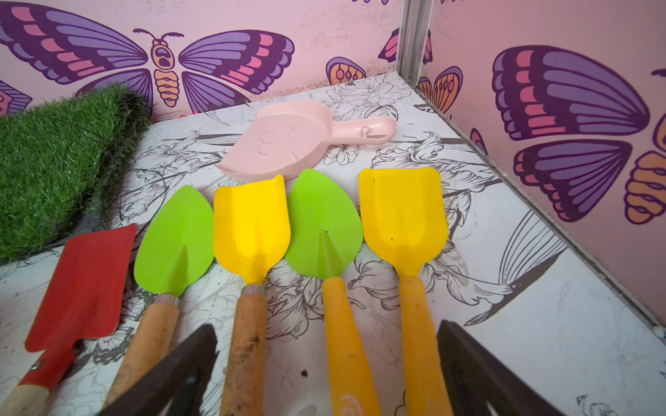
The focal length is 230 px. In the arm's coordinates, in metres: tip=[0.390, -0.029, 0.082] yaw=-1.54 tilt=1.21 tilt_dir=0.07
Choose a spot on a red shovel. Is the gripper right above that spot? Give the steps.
Red shovel: pixel (79, 309)
Going straight down, the gripper lands at: (335, 363)
Gap right in the image ~ -0.199 m
Gap up in the image ~ 0.037 m
Image right, in the arm's axes = (cos(yaw), sin(yaw)) = (cos(-1.54), sin(-1.54)) = (0.031, -1.000)
Image up, in the arm's axes = (-sin(yaw), cos(yaw)) = (1.000, 0.031)
Move = gap right * image right + gap up * image up = -0.199 * (0.031, -1.000) + 0.037 * (1.000, 0.031) = (0.031, 0.200) m
New position = tip + move = (0.390, -0.029) + (0.031, 0.200) = (0.421, 0.171) m
Distance to move = sqrt(0.031**2 + 0.200**2) = 0.202 m
Lined up (within 0.02 m)? 0.202 >= 0.02, so no
